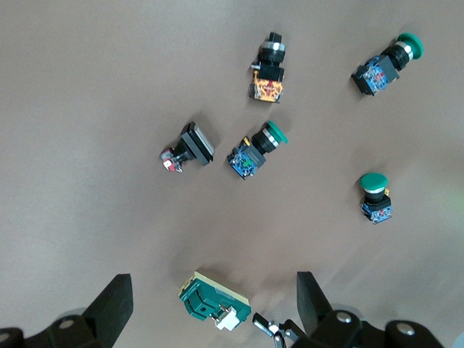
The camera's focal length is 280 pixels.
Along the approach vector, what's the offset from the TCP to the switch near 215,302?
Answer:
24.4 cm
